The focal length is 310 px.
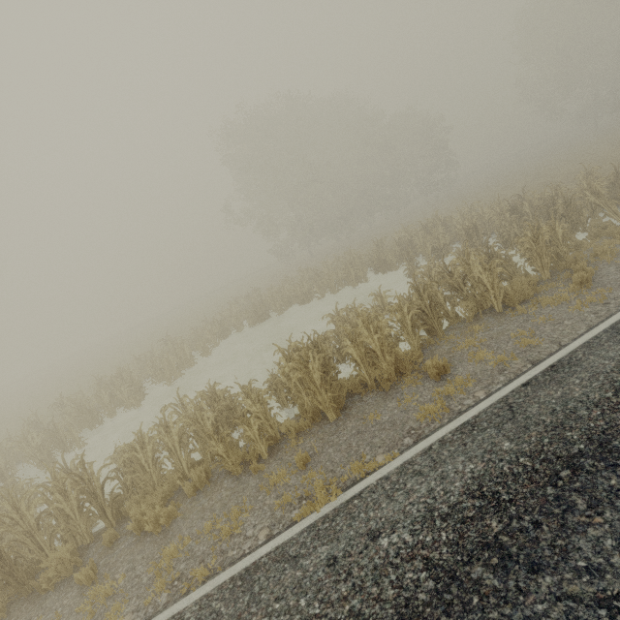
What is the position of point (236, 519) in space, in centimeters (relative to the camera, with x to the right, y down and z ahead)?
(-135, 386, 571)

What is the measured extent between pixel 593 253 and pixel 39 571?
16.2 metres

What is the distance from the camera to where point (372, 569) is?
381cm

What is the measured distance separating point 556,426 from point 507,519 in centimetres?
171

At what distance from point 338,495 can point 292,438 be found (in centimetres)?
231

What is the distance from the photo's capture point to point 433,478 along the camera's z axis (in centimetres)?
462

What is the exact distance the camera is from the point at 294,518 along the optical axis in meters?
5.09

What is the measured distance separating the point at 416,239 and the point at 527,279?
1012 centimetres

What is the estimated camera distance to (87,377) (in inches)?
1021

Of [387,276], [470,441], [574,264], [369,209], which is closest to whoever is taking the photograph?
[470,441]

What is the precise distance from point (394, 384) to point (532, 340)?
3118 mm

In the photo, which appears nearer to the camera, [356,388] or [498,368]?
[498,368]

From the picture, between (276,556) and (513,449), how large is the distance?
12.4 ft

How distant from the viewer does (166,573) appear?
16.5 ft

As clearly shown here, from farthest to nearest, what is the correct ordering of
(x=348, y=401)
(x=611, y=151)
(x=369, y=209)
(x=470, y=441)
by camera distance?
(x=369, y=209)
(x=611, y=151)
(x=348, y=401)
(x=470, y=441)

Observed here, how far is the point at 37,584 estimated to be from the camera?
19.6ft

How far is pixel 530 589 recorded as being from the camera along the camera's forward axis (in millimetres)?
3025

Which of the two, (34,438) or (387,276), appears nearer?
(34,438)

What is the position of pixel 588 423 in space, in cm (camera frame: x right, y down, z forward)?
(392, 160, 436)

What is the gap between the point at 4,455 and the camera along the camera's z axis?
1227 centimetres

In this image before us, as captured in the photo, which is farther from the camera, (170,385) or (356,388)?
(170,385)
